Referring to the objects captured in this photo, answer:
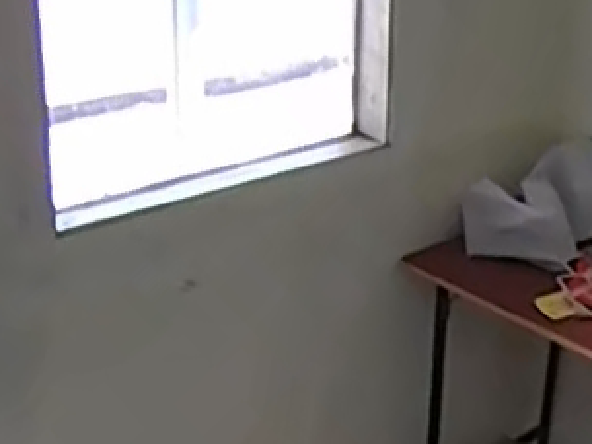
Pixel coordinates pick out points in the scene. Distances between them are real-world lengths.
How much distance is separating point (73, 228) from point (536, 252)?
77.2 cm

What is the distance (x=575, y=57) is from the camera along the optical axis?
1955 millimetres

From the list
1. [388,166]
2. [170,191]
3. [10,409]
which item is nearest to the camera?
[10,409]

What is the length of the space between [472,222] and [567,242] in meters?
0.164

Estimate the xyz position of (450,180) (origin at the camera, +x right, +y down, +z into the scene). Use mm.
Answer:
(265, -72, 1894)

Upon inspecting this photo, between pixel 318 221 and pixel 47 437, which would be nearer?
pixel 47 437

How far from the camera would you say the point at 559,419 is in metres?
2.217

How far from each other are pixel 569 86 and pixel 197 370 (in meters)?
0.828

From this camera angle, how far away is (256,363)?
1.767 metres

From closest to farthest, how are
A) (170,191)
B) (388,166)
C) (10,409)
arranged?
(10,409) < (170,191) < (388,166)

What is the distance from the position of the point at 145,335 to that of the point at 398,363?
20.57 inches

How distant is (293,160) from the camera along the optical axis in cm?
172.7

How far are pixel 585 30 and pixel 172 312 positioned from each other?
88.6cm

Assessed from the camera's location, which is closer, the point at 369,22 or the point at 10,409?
the point at 10,409

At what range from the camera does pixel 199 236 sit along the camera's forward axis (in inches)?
63.67

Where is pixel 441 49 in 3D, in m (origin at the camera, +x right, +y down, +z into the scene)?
(0.239, -0.283, 1.825)

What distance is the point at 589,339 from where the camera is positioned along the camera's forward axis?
1747 mm

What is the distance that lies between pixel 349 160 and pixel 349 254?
0.155 m

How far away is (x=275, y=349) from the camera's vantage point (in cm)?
178.3

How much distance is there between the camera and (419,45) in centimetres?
180.5

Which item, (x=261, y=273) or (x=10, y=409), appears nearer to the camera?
(x=10, y=409)

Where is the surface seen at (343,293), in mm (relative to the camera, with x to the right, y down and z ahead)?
(79, 117, 1835)

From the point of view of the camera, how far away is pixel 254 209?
166.2 cm
